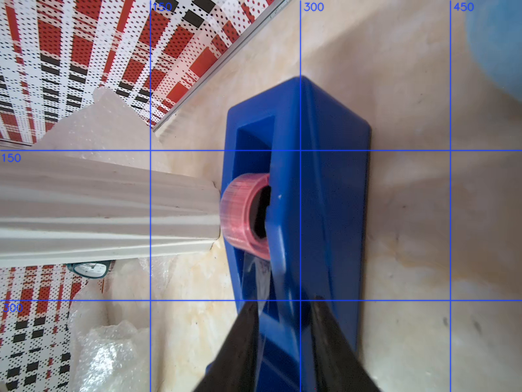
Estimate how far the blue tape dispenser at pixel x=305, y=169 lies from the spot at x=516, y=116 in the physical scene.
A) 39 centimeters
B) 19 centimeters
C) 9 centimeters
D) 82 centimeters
C
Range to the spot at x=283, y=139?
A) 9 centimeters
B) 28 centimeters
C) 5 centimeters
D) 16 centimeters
A
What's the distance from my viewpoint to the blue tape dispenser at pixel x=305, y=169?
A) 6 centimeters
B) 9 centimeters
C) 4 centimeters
B
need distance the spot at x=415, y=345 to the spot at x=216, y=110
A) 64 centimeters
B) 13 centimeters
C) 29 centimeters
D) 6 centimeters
C
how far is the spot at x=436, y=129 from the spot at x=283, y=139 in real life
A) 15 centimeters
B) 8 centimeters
B
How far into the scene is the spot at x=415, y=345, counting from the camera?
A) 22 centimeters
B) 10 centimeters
B
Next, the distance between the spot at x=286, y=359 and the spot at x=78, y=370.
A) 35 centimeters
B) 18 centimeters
A
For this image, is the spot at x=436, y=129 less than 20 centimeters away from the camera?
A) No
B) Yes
B
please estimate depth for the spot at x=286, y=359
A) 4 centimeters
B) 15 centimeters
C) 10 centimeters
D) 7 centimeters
C
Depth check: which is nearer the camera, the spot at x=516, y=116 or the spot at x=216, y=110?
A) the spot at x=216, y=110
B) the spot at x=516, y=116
B
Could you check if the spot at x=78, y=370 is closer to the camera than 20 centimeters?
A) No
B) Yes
A
